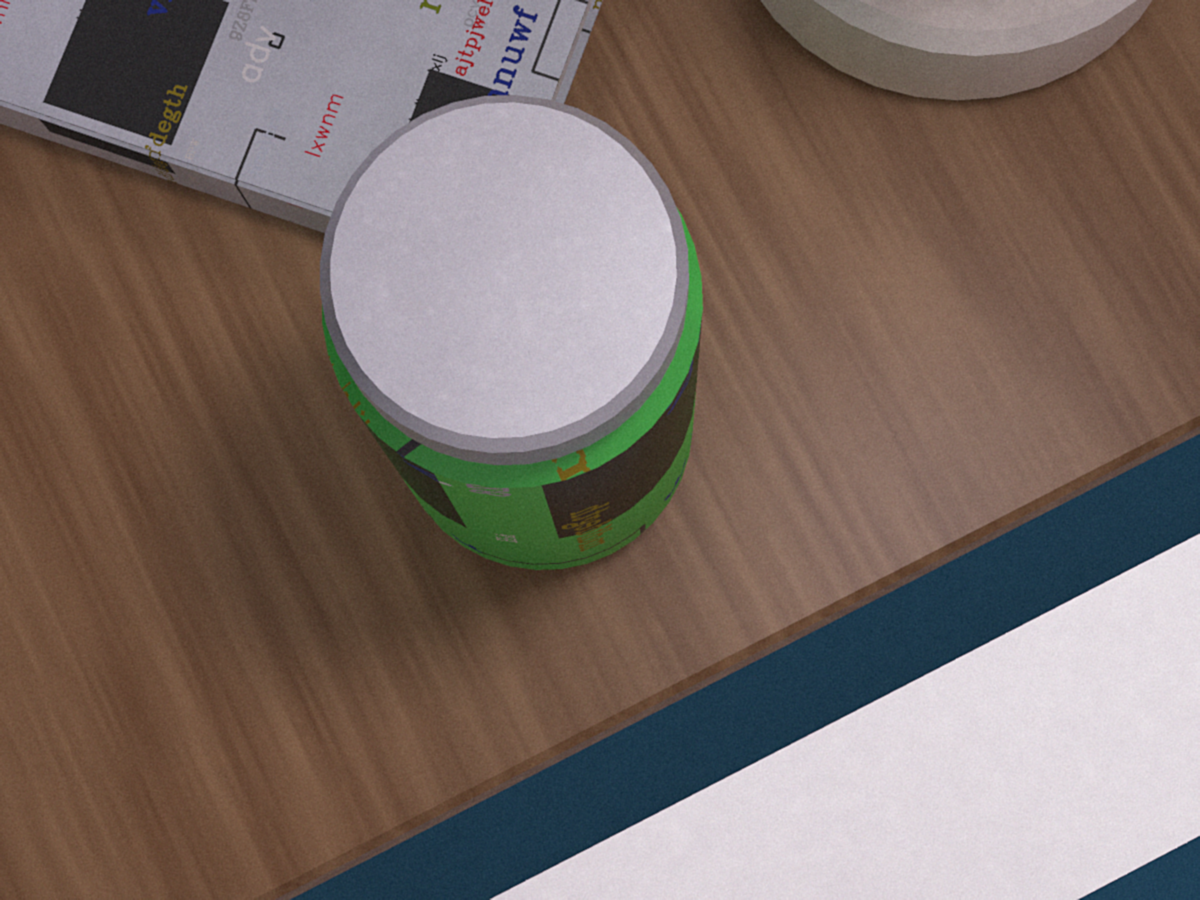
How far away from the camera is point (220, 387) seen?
0.468 m

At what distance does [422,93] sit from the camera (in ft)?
1.511

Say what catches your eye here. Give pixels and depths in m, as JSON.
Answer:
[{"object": "jar", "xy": [518, 326], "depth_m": 0.333}]

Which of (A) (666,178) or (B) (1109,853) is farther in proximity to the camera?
(A) (666,178)

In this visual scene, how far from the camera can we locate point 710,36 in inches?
18.90

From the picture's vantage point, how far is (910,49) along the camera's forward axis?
1.467ft

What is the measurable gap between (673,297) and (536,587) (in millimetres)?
138

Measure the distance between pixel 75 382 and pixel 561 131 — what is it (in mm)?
175

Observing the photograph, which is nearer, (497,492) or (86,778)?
(497,492)

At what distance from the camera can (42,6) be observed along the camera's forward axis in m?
0.467

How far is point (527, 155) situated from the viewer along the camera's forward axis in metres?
0.338

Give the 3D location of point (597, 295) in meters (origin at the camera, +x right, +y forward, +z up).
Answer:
(0.000, 0.334, 0.024)

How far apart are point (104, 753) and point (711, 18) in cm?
21.2

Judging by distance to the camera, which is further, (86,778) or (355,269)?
(86,778)

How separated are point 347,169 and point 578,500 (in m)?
0.121

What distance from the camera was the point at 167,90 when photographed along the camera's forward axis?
1.516 feet

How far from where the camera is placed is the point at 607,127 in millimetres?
340

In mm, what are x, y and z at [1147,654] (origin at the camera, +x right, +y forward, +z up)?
(42, 162, -16)
